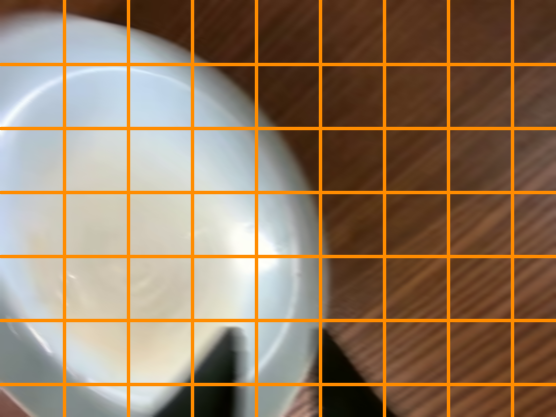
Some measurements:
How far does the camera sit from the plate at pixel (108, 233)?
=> About 174 mm
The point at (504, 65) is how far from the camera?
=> About 138 mm
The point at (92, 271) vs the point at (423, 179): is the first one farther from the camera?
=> Yes
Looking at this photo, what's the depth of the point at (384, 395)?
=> About 173 mm
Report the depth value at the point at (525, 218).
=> About 148 mm
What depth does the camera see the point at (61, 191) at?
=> About 174 mm
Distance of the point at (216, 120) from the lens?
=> About 153 mm
